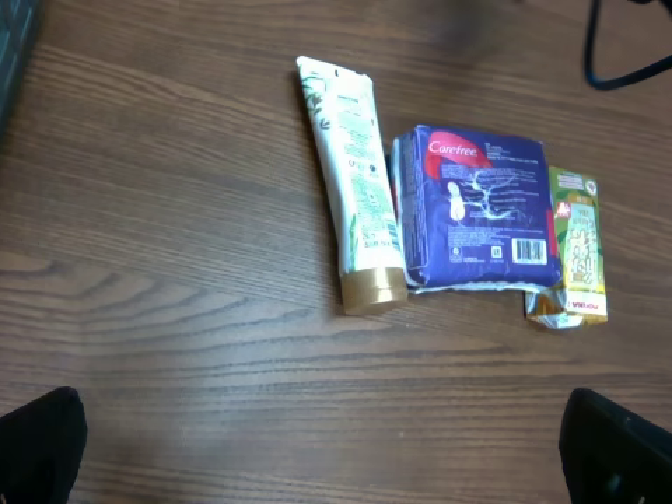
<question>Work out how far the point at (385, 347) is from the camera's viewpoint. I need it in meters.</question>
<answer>0.361 meters</answer>
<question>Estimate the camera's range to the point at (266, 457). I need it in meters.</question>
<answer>0.315 meters</answer>
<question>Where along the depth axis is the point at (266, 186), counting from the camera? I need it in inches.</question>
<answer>14.3 inches</answer>
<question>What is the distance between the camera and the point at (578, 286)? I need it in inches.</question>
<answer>15.1 inches</answer>
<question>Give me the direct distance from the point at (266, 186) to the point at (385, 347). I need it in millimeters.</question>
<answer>159 millimeters</answer>
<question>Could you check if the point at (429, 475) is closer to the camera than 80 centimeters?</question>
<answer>yep</answer>
